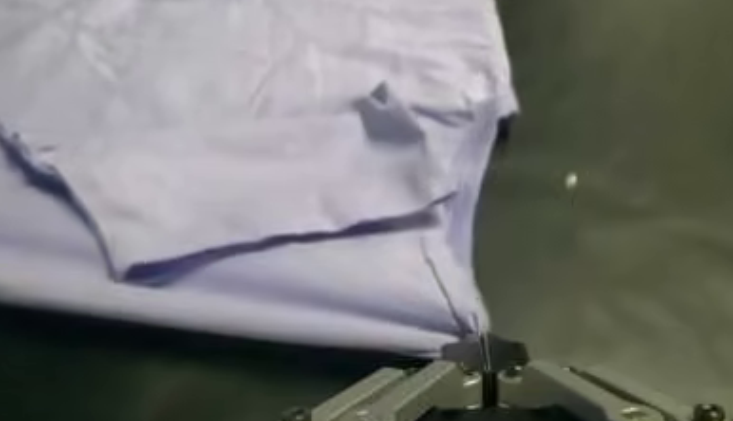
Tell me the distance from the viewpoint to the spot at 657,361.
I'd say 24.3 cm.

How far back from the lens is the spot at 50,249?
The camera is 30.5 cm from the spot at 50,249.

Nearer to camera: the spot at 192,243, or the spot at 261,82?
Closer: the spot at 192,243

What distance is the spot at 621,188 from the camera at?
29.8 cm from the camera.

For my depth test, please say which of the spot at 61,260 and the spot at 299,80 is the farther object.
Looks like the spot at 299,80.

